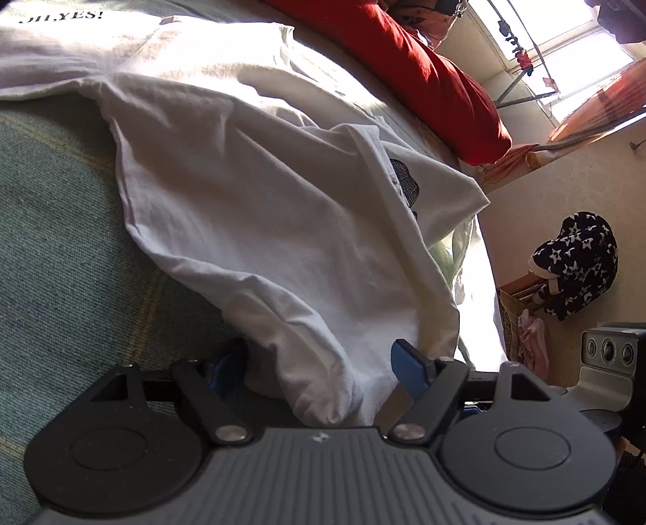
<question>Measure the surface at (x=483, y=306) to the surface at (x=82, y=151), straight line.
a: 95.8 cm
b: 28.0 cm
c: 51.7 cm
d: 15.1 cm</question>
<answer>c</answer>
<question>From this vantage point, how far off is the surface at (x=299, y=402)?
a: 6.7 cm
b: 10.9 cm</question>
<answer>b</answer>
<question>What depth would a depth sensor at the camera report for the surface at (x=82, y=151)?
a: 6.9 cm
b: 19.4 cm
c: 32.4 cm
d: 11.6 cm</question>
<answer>d</answer>
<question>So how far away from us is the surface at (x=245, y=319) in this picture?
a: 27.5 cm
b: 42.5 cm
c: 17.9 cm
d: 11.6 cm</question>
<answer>d</answer>
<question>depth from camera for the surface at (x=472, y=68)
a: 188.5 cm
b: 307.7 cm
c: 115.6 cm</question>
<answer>a</answer>
